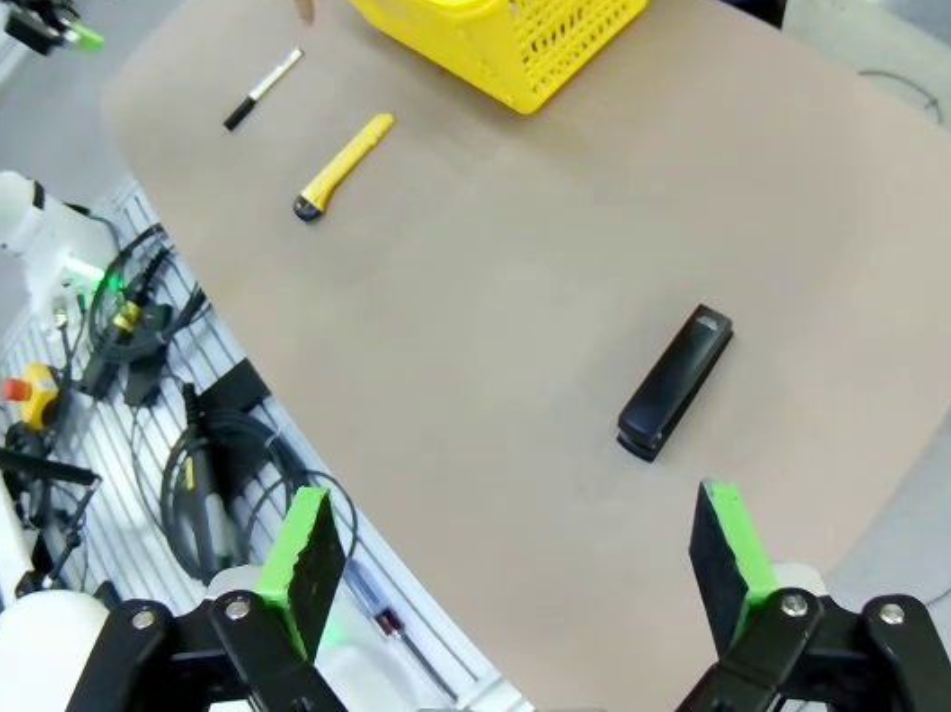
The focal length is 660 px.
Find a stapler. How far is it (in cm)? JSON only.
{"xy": [673, 382], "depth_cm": 43.8}
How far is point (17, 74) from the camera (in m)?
3.175
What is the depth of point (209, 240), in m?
0.784
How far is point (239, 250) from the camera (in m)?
0.753
